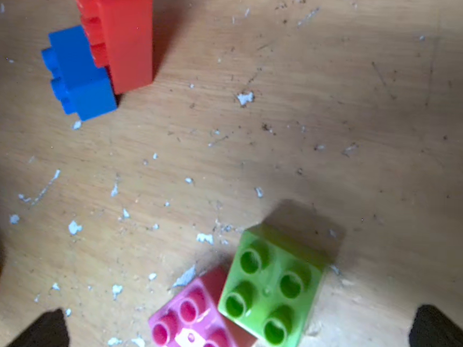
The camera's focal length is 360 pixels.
Would a person facing the camera need to reach to their right to get the blue brick at (x=81, y=86)? yes
Sweeping upward from the bottom border of the picture, would the green brick at (x=275, y=276) be reached before the blue brick at (x=81, y=86)? yes
Is this statement true or false: the green brick at (x=275, y=276) is not to the right of the blue brick at (x=81, y=86)? false
Reading the image line by line, starting at the top like a page of text, which of the blue brick at (x=81, y=86) or the pink brick at (x=203, y=344) comes later? the pink brick
